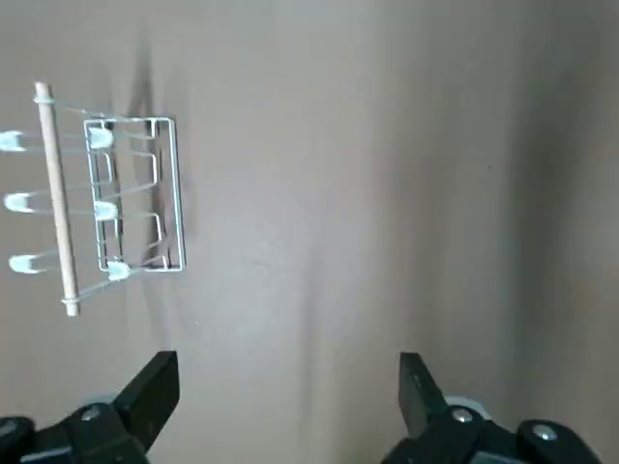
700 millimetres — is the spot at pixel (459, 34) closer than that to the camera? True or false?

True

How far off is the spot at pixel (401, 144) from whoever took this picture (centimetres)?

Its depth is about 53.7 centimetres.

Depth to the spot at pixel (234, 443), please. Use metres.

The spot at pixel (234, 443) sits about 0.632 metres away.

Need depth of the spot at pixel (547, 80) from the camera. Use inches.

Roughly 20.2 inches.

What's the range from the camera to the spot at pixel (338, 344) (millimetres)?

Close to 593 millimetres.

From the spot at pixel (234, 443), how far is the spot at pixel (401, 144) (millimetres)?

Around 557 millimetres, point to point.

